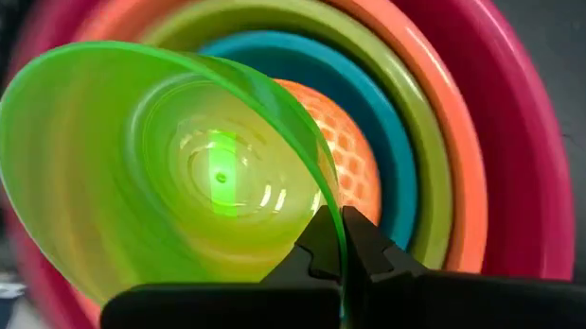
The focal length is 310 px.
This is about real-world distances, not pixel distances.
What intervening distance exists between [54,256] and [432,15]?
0.191 meters

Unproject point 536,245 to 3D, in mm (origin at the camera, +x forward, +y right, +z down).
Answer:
(122, 99, 33)

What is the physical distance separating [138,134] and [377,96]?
0.369 ft

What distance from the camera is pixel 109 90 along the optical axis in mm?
120

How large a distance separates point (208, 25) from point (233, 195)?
0.102 metres

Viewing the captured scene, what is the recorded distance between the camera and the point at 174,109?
13.0 cm

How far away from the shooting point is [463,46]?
0.417ft

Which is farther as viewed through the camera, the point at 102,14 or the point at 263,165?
the point at 102,14

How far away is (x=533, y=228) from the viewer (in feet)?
0.401

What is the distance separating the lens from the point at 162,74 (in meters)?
0.117

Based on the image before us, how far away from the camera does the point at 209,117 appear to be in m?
0.131

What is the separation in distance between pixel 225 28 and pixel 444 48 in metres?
0.118

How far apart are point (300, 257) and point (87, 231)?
0.116 meters

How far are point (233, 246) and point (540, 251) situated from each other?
0.431 ft

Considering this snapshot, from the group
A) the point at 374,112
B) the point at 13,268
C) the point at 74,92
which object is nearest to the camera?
the point at 74,92

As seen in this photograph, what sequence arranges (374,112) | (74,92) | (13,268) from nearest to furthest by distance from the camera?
(74,92) < (374,112) < (13,268)

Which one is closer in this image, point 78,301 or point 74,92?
point 74,92

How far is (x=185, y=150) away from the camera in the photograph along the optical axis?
13.9 cm

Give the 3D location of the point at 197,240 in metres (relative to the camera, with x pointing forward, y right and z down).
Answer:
(0.148, -0.046, 0.037)

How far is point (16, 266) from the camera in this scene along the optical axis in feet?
1.288

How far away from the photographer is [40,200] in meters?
0.127

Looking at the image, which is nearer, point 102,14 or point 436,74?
point 436,74

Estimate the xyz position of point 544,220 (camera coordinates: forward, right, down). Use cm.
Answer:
(12.0, 10.1, 2.3)
